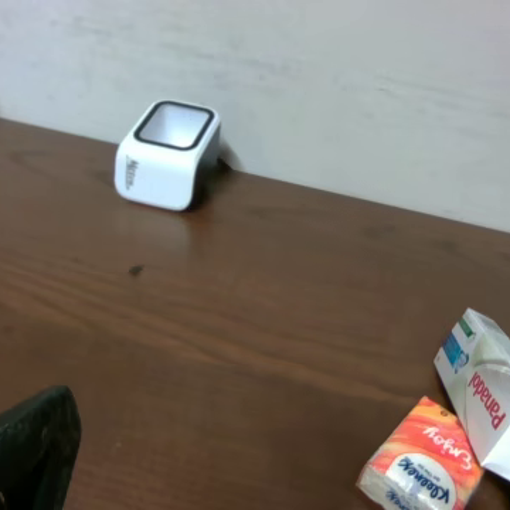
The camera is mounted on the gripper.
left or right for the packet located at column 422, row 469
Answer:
Right.
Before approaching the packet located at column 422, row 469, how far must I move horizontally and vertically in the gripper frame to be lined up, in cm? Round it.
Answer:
Right 6cm, then down 13cm.
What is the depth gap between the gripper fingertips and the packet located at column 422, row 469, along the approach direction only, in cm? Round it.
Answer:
Roughly 10cm.
